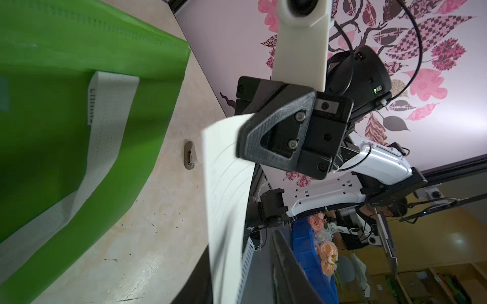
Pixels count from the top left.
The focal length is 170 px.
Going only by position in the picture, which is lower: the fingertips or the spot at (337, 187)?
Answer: The fingertips
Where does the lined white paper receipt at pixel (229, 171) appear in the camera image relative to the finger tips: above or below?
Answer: Above
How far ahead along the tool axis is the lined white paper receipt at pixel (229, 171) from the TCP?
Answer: 0.007 m
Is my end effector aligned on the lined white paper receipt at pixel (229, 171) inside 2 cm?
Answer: Nope
